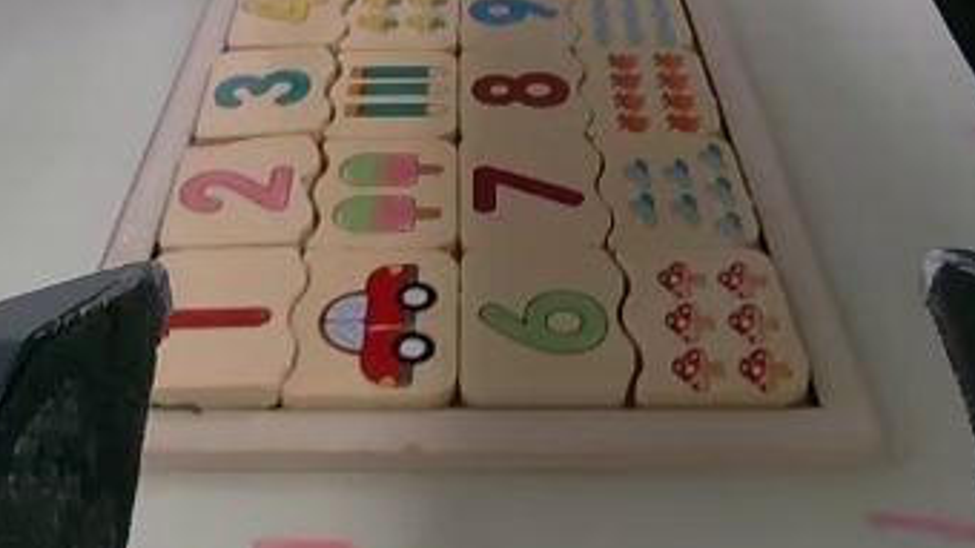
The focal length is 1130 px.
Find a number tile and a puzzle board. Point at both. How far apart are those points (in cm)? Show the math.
Number tile: pixel (543, 305), depth ≈ 19.3 cm
Puzzle board: pixel (460, 199), depth ≈ 21.9 cm
Offset in the image plane ≈ 2.2 cm
Depth offset = 21.9 − 19.3 = 2.6 cm
Straight-line distance = √(offset in the image plane² + depth offset²) = √(2.2² + 2.6²) = 3.4 cm
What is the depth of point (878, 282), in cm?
20.3
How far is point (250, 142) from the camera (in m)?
0.24
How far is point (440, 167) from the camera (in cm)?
22.6
